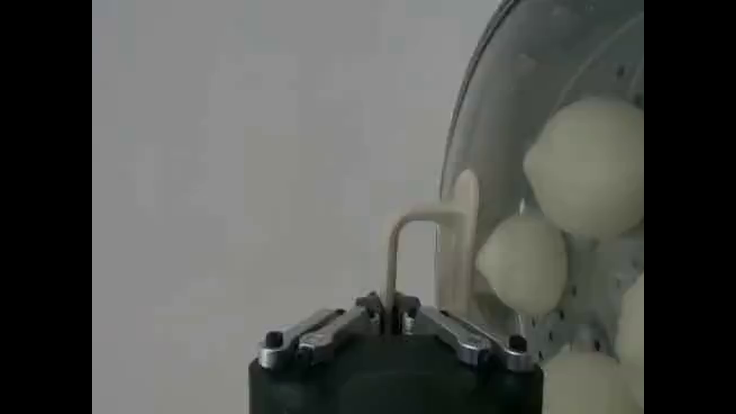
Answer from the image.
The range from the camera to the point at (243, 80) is 49 centimeters.
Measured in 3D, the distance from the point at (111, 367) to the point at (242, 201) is 30 centimeters.
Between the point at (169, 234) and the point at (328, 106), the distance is 28 centimeters.
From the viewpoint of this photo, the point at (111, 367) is 51 centimeters away.
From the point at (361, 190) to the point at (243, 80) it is 21 centimeters.
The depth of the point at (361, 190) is 51 centimeters.
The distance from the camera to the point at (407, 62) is 49 centimeters.
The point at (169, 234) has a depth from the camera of 51 centimeters.
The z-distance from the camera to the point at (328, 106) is 49 centimeters.
